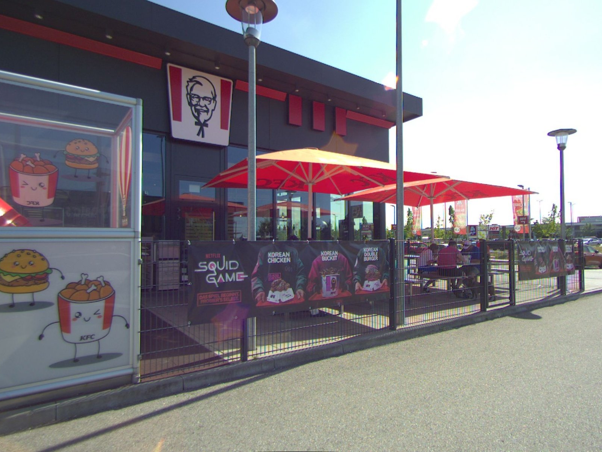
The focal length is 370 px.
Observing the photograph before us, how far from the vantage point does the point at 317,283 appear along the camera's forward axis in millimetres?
4584

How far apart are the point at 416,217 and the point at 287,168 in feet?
141

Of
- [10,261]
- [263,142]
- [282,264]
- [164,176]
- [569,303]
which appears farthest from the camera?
[263,142]

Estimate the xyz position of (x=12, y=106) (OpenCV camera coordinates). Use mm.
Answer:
(-2755, -1097, 3542)

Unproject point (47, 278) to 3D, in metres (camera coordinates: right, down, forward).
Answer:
(-2.10, 0.41, 3.05)

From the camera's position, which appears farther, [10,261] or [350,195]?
[350,195]

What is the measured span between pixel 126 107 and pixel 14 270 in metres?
1.62

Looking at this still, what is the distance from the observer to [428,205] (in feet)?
34.8

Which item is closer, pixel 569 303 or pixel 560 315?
pixel 560 315

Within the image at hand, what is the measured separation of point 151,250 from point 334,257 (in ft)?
20.2

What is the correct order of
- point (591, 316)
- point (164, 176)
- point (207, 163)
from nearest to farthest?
1. point (591, 316)
2. point (164, 176)
3. point (207, 163)

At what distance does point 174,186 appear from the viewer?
10.5m

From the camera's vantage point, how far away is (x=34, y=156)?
3.97m

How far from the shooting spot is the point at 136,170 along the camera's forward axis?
345cm

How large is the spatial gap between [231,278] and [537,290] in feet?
27.7

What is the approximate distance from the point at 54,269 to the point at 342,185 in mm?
7692

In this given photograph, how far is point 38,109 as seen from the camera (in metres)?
3.20

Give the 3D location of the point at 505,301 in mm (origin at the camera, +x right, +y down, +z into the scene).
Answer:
(4104, 1463, 7440)

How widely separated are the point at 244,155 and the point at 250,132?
0.97ft

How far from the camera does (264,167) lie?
28.2 feet

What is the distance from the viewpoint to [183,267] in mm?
3609

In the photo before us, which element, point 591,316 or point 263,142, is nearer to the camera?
point 591,316

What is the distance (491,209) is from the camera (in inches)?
1482
